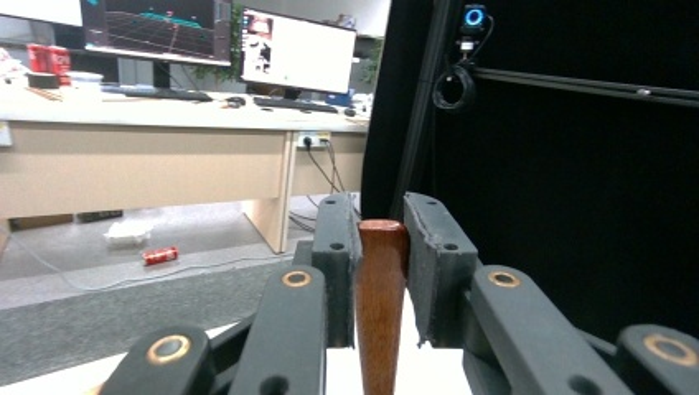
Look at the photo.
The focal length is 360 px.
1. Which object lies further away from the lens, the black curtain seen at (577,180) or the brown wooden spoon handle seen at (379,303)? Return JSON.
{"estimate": "black curtain"}
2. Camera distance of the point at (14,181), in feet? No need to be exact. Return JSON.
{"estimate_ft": 4}
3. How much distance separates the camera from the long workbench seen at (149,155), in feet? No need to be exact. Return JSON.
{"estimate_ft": 5}
